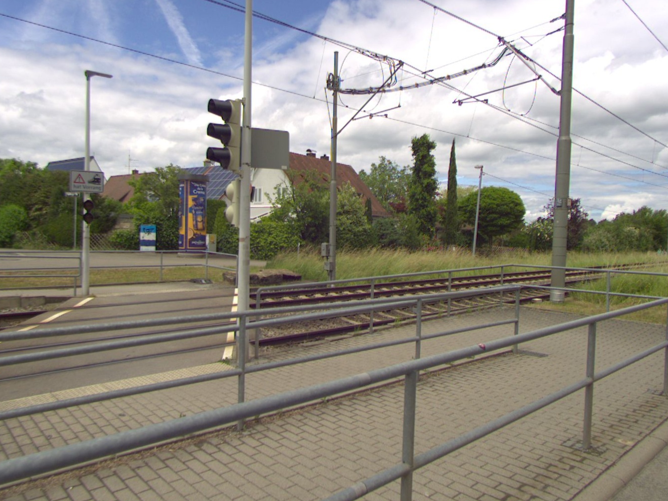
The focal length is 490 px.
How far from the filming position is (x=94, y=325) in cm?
844

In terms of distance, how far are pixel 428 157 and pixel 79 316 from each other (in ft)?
100.0

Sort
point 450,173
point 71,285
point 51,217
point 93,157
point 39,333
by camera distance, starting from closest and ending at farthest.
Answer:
point 39,333 < point 71,285 < point 51,217 < point 450,173 < point 93,157

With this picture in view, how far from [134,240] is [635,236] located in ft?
210

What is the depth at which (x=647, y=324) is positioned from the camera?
8963 mm

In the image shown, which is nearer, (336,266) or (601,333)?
(601,333)

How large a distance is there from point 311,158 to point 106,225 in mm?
22064

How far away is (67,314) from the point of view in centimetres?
945

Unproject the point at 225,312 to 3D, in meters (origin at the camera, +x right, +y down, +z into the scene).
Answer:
(-2.24, 1.24, 10.07)

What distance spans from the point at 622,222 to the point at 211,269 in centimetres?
6083

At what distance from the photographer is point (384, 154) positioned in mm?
59517

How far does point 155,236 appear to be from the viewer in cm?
2609

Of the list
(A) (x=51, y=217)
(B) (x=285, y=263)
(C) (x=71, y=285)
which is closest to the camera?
(C) (x=71, y=285)

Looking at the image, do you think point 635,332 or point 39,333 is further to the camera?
point 635,332

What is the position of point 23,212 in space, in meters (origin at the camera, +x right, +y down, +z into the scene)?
(-17.41, -2.01, 26.67)

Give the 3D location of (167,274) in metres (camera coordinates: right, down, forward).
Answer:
(-5.61, 0.78, 16.30)

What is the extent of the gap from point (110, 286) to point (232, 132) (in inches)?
373

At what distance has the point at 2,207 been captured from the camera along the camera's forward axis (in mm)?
26708

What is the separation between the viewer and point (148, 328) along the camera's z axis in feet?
27.4

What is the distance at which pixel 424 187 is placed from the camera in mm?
36212

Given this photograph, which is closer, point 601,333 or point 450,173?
point 601,333

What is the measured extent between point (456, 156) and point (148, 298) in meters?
31.5

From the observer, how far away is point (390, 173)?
2324 inches
